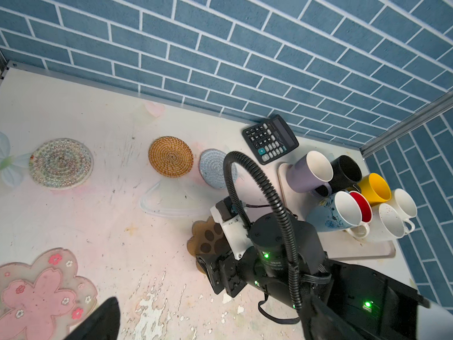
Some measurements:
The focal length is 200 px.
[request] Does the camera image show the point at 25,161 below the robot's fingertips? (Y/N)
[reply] N
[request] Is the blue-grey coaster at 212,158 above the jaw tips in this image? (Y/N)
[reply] Y
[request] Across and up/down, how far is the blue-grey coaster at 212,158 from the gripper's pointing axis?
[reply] 11 mm to the right, then 75 mm down
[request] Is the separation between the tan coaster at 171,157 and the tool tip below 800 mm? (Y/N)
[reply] Y
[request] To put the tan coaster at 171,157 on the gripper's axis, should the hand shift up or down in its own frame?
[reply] down
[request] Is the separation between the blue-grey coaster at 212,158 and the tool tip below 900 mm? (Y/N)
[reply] Y
